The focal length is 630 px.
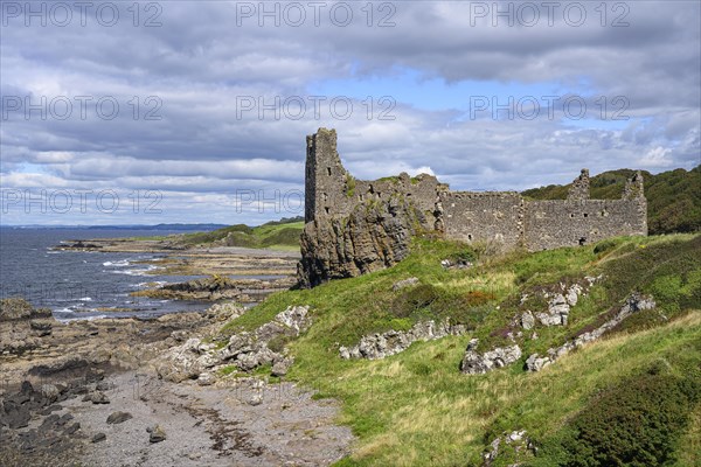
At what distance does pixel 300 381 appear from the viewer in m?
34.7

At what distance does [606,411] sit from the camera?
57.9ft

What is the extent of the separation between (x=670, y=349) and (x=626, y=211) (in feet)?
93.6

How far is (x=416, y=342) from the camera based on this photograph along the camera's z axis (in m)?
36.0

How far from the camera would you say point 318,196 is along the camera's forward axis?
51594 mm

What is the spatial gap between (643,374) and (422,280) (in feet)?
79.4

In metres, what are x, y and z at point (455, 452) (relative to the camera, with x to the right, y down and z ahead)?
(3.44, 7.22, 20.80)

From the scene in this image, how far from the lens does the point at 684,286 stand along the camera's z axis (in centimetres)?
2581

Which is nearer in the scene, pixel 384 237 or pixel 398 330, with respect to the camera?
pixel 398 330

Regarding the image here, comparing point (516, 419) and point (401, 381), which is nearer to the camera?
point (516, 419)

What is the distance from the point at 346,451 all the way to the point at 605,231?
30141 mm

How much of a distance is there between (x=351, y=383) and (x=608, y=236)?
24682 mm

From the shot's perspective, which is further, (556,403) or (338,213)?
(338,213)

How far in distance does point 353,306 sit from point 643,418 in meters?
26.3

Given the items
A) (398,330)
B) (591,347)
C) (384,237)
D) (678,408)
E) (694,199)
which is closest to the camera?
(678,408)

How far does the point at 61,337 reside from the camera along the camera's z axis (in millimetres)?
57406

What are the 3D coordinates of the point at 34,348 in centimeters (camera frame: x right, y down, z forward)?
(-2671, 972, 5334)

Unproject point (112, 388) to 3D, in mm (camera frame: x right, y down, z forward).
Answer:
(-14983, 9755, 39781)

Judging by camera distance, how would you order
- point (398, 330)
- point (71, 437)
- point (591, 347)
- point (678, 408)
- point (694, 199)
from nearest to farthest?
point (678, 408) < point (591, 347) < point (71, 437) < point (398, 330) < point (694, 199)

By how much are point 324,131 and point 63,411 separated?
91.0 ft

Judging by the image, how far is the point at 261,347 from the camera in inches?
1574

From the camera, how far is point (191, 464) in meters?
25.5

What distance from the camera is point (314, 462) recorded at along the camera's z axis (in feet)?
78.5
